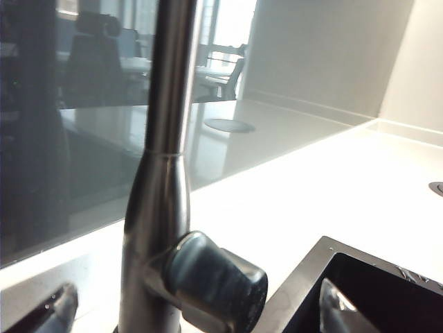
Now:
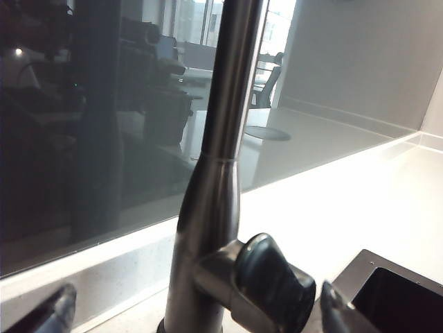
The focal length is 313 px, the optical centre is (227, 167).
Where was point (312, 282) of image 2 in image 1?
[263, 275]
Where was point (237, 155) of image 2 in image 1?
[183, 149]
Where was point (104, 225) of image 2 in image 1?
[47, 230]
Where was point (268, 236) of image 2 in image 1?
[201, 234]
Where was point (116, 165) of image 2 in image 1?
[56, 166]
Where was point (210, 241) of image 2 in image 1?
[160, 240]
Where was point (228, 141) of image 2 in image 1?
[171, 135]
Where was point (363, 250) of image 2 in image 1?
[323, 236]
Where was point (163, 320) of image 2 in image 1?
[118, 326]
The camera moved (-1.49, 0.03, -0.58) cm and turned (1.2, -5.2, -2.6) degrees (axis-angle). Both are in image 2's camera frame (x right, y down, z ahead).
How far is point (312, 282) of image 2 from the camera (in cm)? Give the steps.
Same point in image 1: (263, 275)
Lens distortion: small
With the camera's turn undone = (263, 275) rotated by (-1.2, 5.2, 2.6) degrees = (287, 286)
Shift in x = 287 - 312 = -25 px
Pixels from centre = 287 - 227 = 60 px
Depth = (focal length * move right - pixels from centre * move ahead) / shift = (313 * (-1.49) - 60 * (-0.58)) / (-25) = (-466.37 - (-34.8)) / (-25) = -431.57 / (-25) = 17.3 cm
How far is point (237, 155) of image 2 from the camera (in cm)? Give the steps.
Same point in image 1: (183, 149)
Lens distortion: small
With the camera's turn undone = (183, 149) rotated by (-1.2, 5.2, 2.6) degrees = (212, 154)
Shift in x = 212 - 237 = -25 px
Pixels from centre = 212 - 227 = -15 px
Depth = (focal length * move right - pixels from centre * move ahead) / shift = (313 * (-1.49) - (-15) * (-0.58)) / (-25) = (-466.37 - 8.7) / (-25) = -475.07 / (-25) = 19.0 cm
